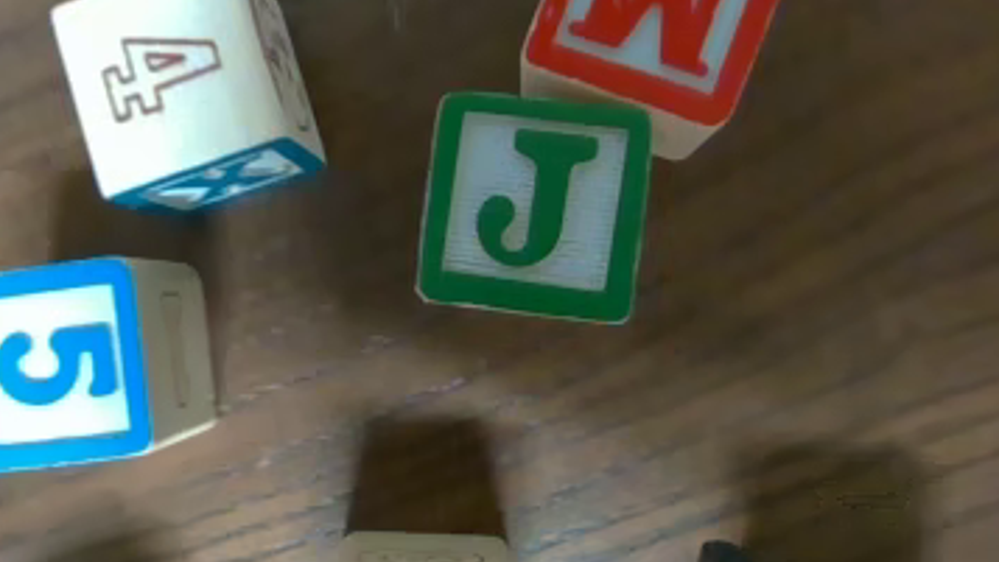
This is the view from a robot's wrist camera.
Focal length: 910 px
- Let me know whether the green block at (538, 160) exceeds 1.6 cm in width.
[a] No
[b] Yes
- b
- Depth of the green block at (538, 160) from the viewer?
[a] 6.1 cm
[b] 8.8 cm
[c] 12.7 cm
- c
